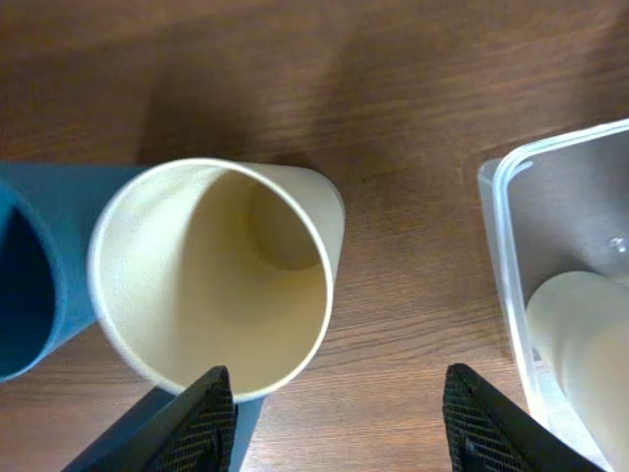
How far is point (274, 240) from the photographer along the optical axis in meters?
0.325

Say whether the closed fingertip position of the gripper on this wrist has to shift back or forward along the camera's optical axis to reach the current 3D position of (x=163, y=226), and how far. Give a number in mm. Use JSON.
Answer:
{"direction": "forward", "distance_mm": 111}

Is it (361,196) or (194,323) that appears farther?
(361,196)

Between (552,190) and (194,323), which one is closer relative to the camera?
(194,323)

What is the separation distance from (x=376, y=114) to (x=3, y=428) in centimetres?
43.7

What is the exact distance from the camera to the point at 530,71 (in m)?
0.271

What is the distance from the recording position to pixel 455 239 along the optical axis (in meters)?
0.302

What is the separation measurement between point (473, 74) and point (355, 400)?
0.854 feet

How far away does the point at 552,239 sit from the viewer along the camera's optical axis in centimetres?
28.9

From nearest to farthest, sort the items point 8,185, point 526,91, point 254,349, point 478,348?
point 8,185
point 254,349
point 526,91
point 478,348

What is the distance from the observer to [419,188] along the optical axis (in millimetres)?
299

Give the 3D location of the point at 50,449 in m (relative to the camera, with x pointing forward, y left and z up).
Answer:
(0.405, 0.243, -0.196)

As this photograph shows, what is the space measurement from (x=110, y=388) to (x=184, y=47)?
288 mm

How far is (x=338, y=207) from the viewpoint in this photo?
0.296m

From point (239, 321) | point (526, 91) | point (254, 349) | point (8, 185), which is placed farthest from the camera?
point (526, 91)

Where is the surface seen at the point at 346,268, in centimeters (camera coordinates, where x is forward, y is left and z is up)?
(32.0, -2.5, -2.4)

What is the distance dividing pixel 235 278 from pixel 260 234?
61mm

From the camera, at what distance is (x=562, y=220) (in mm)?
286

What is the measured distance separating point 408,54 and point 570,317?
196 mm

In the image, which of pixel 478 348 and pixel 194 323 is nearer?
pixel 194 323

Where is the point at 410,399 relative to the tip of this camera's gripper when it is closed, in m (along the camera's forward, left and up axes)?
(0.238, -0.071, -0.096)

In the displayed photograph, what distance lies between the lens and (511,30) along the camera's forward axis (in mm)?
268

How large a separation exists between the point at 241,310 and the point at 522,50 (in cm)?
24.2

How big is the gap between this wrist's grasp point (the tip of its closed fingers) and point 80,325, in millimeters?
142

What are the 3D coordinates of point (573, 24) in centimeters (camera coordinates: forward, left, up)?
(26.1, -16.6, 13.6)

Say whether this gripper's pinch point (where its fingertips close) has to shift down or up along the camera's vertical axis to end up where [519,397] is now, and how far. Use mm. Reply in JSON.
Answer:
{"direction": "down", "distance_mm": 92}

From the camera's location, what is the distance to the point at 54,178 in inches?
7.64
